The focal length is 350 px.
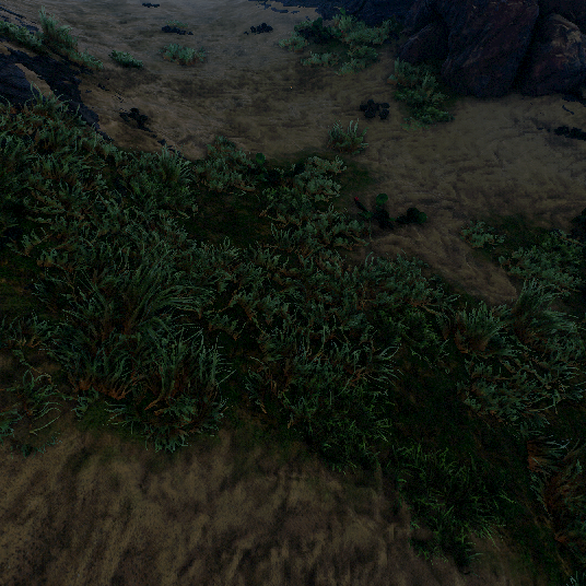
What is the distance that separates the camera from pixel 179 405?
5.76ft

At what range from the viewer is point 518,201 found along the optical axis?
5.18 meters

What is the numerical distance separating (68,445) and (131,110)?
4.38 metres

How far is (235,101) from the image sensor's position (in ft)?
21.3

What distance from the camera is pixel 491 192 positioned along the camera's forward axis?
5.27 metres

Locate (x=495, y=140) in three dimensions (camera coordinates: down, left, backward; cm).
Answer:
(-272, -358, -623)

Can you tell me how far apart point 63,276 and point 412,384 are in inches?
97.8

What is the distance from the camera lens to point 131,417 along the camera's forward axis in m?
1.63

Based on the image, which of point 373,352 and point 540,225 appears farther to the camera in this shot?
point 540,225

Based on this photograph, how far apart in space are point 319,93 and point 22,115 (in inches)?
243

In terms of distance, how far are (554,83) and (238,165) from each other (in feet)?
22.1

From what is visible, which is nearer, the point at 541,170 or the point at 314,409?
the point at 314,409

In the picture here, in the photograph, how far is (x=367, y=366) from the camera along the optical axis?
2.66 metres

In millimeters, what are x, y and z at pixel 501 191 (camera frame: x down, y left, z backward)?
(-1535, -3120, -5319)

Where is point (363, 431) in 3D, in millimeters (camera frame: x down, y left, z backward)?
(859, -437, -2252)

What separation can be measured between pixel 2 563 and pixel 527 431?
3.12 m

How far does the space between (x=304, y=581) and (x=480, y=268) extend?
3.62 m

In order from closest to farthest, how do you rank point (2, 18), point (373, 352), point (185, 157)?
point (373, 352) → point (185, 157) → point (2, 18)

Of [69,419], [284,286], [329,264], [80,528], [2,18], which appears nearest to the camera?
[80,528]

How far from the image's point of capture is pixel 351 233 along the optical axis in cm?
407

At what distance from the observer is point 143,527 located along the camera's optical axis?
4.90 feet

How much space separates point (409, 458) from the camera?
2199 mm

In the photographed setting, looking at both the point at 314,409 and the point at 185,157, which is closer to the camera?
the point at 314,409
